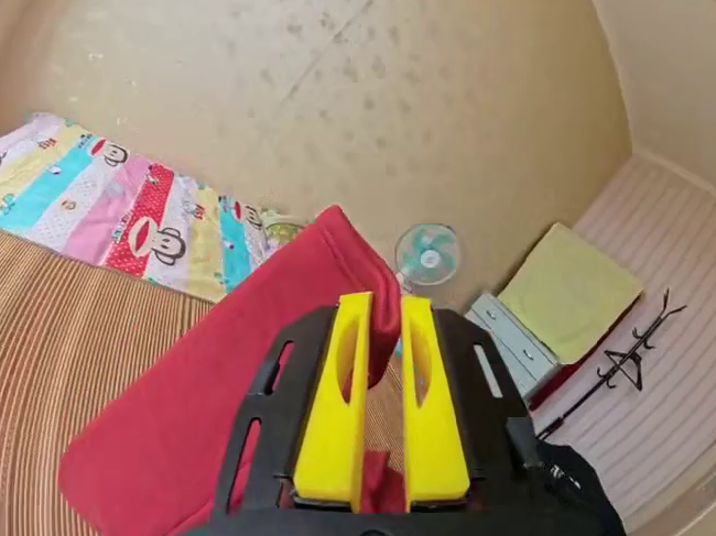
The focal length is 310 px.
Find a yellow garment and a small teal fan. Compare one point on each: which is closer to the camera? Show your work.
Yellow garment: at (567, 292), depth ≈ 254.4 cm
Small teal fan: at (427, 255), depth ≈ 189.7 cm
Depths: 189.7 < 254.4
Answer: small teal fan
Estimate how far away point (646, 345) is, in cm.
224.2
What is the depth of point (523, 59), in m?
1.59
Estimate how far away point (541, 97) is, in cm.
182.6
